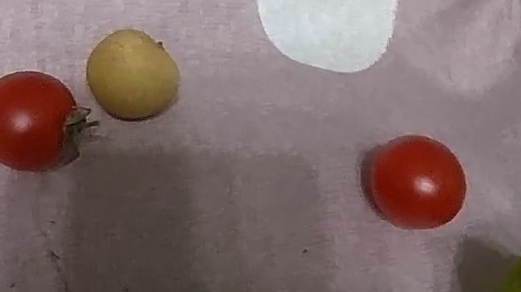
With pixel x increasing to the right, is the image centre's x minus the yellowish fruit seen at (130, 74)'s x-coordinate negative or positive?
Answer:
positive
Where, left or right, would the yellowish fruit seen at (130, 74) be in a left-right mirrored copy of the picture?
Answer:
right
